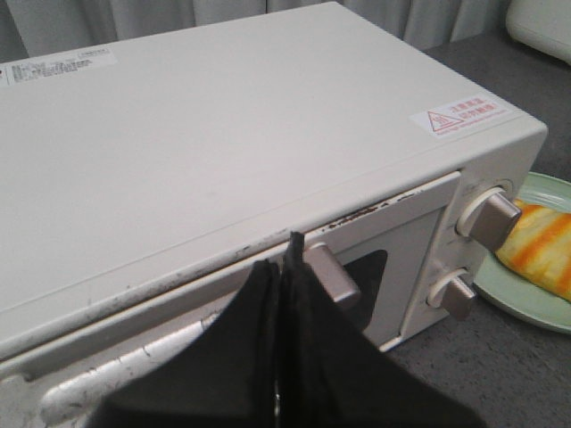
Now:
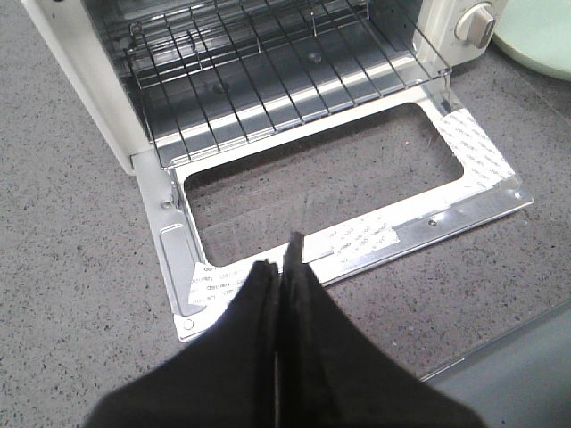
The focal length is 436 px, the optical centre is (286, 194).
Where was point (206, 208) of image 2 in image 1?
out of view
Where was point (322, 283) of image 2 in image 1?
out of view
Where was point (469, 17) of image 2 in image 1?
[443, 288]
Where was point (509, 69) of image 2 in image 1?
[489, 314]
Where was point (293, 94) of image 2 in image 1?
hidden
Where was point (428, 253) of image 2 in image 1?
out of view
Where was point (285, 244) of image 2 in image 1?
out of view
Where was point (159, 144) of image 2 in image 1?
out of view
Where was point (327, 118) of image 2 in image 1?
out of view
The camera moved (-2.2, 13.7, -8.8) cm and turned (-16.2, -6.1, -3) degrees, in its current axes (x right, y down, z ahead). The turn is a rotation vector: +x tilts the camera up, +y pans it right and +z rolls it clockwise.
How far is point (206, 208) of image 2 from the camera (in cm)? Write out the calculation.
Match in image 1: out of view, so can't triangulate
Estimated depth ≈ 39.1 cm
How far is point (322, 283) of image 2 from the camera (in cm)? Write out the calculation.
Match in image 1: out of view, so can't triangulate
Estimated depth ≈ 31.7 cm
